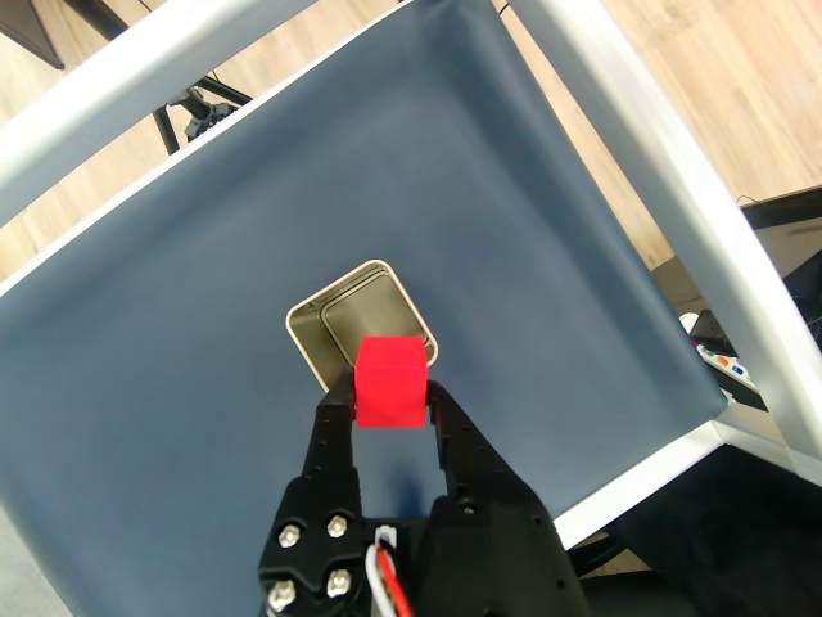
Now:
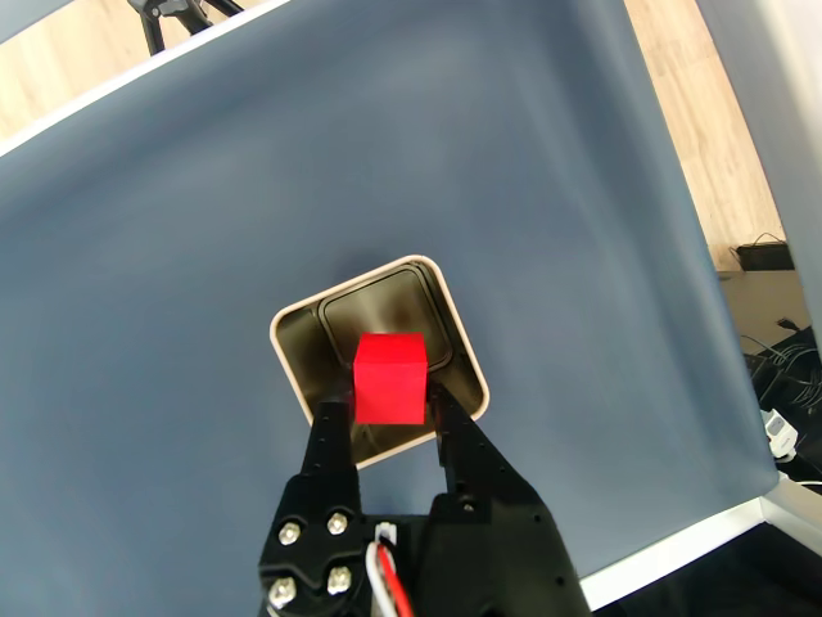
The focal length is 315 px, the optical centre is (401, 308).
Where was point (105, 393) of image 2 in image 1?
[167, 394]
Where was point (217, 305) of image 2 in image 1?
[242, 314]
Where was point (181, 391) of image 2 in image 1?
[225, 384]
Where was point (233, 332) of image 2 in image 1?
[257, 333]
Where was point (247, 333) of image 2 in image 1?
[268, 333]
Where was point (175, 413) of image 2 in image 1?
[222, 402]
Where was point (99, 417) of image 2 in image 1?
[165, 413]
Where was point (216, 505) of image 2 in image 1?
[264, 469]
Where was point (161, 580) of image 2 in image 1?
[229, 533]
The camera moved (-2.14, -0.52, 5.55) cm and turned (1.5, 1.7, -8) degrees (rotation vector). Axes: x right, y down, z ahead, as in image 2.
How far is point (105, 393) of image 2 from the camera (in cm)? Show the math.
Same point in image 1: (167, 394)
Lens distortion: small
Corrected for the turn = (167, 394) rotated by (-1.5, -1.7, 8) degrees = (140, 370)
Parallax in x = 140 - 105 = 35 px
Pixels from centre = 140 - 401 = -261 px
Depth = (focal length * move right - pixels from centre * move ahead) / parallax = (315 * (-2.14) - (-261) * 5.55) / 35 = (-674.1 - (-1448.55)) / 35 = 774.45 / 35 = 22.1 cm
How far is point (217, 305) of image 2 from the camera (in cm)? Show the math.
Same point in image 1: (242, 314)
Lens distortion: small
Corrected for the turn = (242, 314) rotated by (-1.5, -1.7, 8) degrees = (230, 299)
Parallax in x = 230 - 217 = 13 px
Pixels from centre = 230 - 401 = -171 px
Depth = (focal length * move right - pixels from centre * move ahead) / parallax = (315 * (-2.14) - (-171) * 5.55) / 13 = (-674.1 - (-949.05)) / 13 = 274.95 / 13 = 21.1 cm
